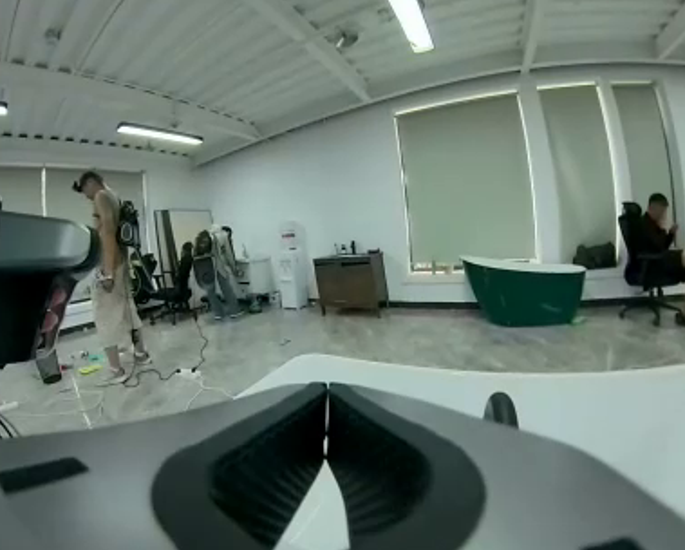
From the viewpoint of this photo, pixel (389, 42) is 225 cm away.
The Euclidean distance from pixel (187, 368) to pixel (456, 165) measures 381 cm.
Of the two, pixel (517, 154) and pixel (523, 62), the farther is pixel (517, 154).
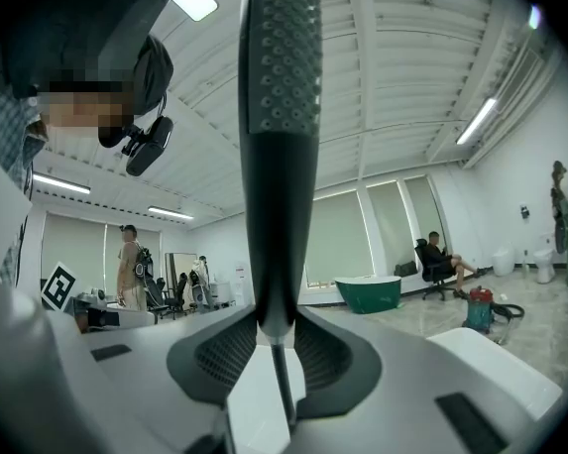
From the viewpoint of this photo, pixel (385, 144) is 242 cm away.
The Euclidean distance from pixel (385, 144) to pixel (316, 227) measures 241 cm.
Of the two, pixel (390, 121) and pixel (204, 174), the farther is pixel (204, 174).
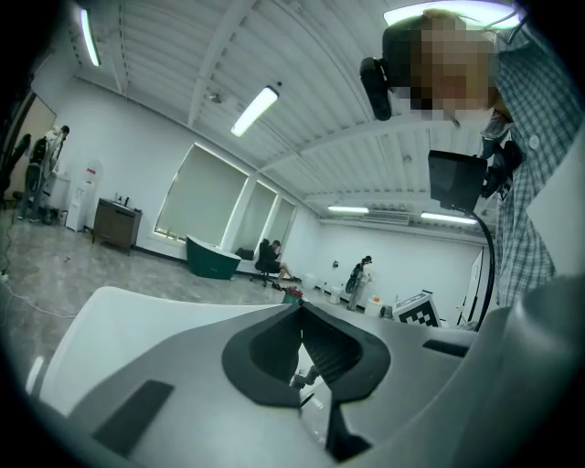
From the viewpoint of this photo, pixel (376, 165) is 227 cm away.
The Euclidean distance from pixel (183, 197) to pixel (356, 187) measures 417 cm.
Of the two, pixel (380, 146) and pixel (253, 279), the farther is pixel (253, 279).
